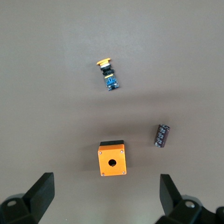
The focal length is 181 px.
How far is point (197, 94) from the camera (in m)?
0.50
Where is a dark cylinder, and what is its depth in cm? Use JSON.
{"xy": [162, 135], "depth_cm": 51.3}
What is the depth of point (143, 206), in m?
0.60
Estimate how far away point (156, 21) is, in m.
0.46
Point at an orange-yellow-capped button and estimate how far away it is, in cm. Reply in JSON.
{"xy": [108, 75], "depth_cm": 46.1}
